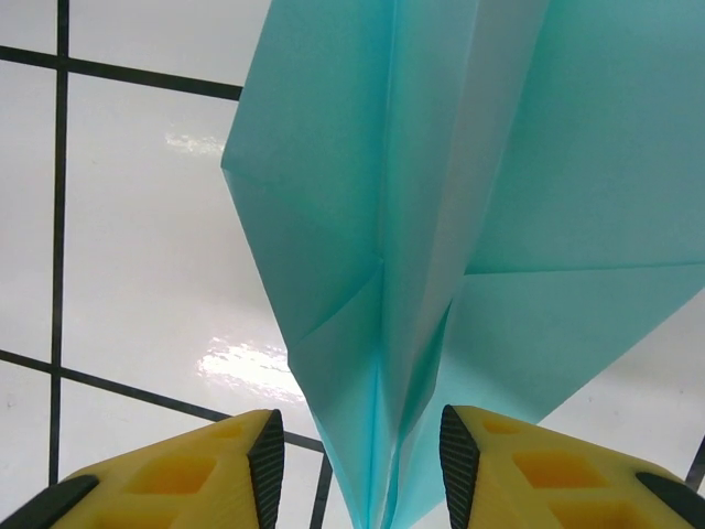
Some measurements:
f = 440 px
Operator: How far away from the viewer does the paper plane at (441,165) sit? No need to be exact. Say it as you would aloud.
Robot: ninety-three millimetres
Operator: Guess how far the spot at pixel (394,130) is from the lens. No need to be exact. Say it as you would aloud.
Robot: ninety-four millimetres
Operator: depth check: the spot at pixel (523,183) beyond the spot at pixel (45,399)? True or false?
Robot: false
Operator: How far into the scene is the spot at pixel (636,317), counting from the camera? No need to be exact. Say it as you would aloud.
Robot: one hundred eight millimetres
Operator: Which is further into the scene, the spot at pixel (643,303) or the spot at pixel (555,497)?
Robot: the spot at pixel (643,303)
Operator: In this picture, how far from the camera is the spot at pixel (360,138)? No need to be exact. Say it as you would aloud.
Robot: ninety-two millimetres
